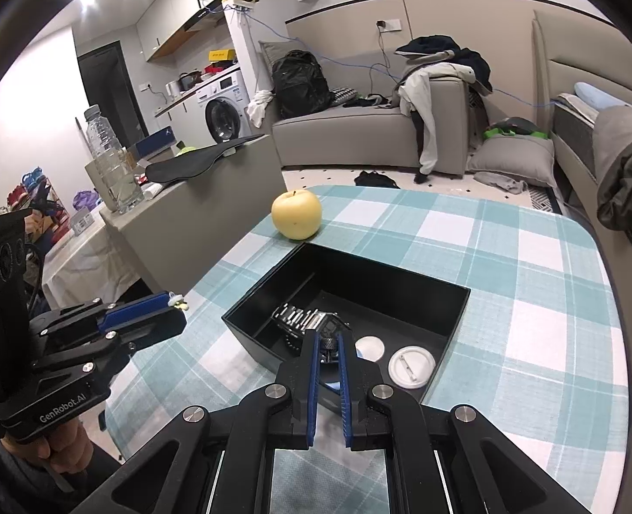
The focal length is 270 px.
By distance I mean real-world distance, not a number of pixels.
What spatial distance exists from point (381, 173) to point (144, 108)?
9.908 ft

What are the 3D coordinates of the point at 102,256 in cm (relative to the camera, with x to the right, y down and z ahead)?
(-64.5, -1.1, 61.9)

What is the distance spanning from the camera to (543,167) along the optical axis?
87.2 centimetres

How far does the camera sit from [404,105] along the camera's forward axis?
1.051 m

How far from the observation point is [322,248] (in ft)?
0.866

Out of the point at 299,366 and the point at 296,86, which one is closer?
the point at 299,366

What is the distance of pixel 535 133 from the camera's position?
98.1 centimetres

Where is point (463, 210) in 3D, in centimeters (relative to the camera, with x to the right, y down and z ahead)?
(23.6, -7.6, 38.0)

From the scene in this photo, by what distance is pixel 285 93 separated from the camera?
1418 mm

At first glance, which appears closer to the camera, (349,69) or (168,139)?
(168,139)

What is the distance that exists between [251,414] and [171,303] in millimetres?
117

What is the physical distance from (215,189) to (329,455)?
1.453 feet

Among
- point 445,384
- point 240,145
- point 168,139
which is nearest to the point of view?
point 445,384

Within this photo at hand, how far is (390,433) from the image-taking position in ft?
0.203

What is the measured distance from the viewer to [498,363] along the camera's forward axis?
0.622 feet

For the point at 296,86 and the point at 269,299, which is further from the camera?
the point at 296,86

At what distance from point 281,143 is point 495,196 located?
129.0 centimetres

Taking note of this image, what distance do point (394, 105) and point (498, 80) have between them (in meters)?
0.810

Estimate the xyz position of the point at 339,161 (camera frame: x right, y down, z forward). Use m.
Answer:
(0.132, -0.556, 1.492)

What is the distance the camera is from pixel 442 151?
1109 mm

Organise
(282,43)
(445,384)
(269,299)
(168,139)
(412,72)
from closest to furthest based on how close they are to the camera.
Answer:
(445,384) < (269,299) < (412,72) < (168,139) < (282,43)

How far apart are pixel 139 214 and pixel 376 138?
1200 mm

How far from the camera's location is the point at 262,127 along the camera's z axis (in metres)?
1.571
